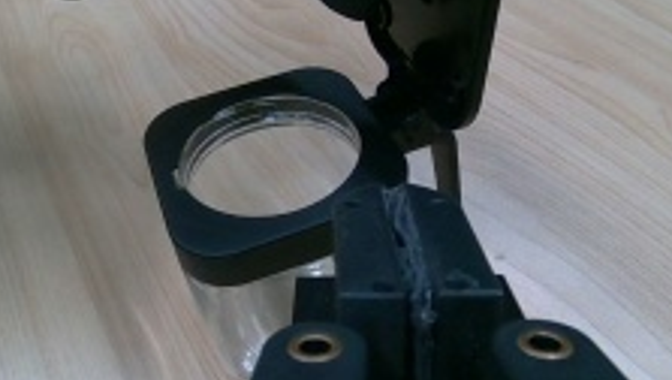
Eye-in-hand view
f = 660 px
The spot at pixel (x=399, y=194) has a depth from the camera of 116 mm.
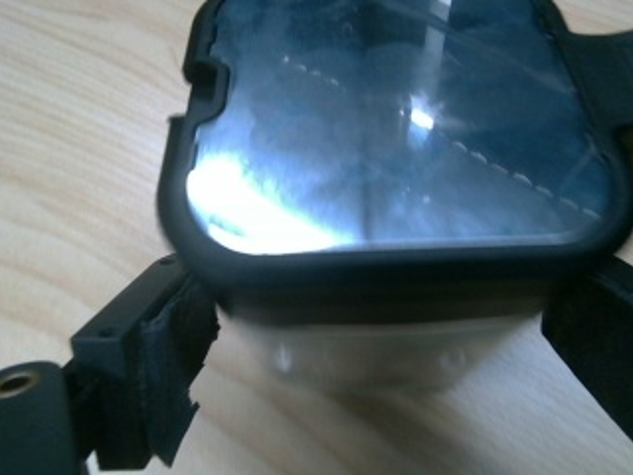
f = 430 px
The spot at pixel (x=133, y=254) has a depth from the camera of 161 mm.
